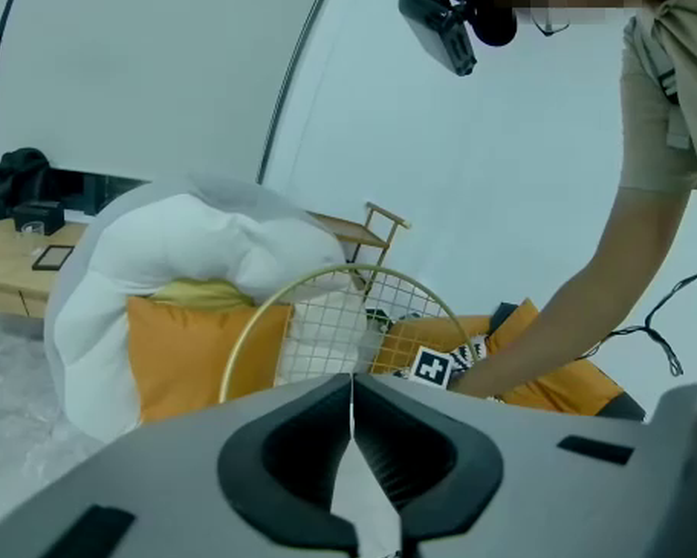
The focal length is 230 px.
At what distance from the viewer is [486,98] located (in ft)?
3.548

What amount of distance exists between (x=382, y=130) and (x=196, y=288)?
1106 millimetres

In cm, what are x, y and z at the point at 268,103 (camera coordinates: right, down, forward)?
(-39.9, -85.6, 91.1)

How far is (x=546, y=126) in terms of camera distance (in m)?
0.830

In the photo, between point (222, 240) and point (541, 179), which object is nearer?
point (222, 240)

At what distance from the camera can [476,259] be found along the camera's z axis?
49.10 inches

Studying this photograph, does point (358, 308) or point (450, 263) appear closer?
point (358, 308)

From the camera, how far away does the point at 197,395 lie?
1.476ft

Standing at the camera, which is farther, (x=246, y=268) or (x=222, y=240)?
(x=246, y=268)

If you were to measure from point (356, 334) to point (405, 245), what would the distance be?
3.035 feet

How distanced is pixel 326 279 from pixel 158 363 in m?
0.437

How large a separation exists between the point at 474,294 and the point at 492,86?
4.384 ft

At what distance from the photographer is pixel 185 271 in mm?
429

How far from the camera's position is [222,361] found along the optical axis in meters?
0.475

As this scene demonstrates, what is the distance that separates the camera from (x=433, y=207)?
1.413 metres

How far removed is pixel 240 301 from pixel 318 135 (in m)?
0.844

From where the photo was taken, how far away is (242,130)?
940mm

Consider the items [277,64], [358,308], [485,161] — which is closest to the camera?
[358,308]

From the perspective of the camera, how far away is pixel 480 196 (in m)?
1.205

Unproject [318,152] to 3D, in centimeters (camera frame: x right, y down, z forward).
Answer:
(-14.4, -60.4, 99.6)

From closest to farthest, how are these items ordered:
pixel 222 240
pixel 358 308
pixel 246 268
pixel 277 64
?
pixel 222 240, pixel 246 268, pixel 358 308, pixel 277 64

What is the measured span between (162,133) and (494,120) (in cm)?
183.0

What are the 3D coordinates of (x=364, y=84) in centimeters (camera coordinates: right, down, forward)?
(7.8, -92.7, 88.3)
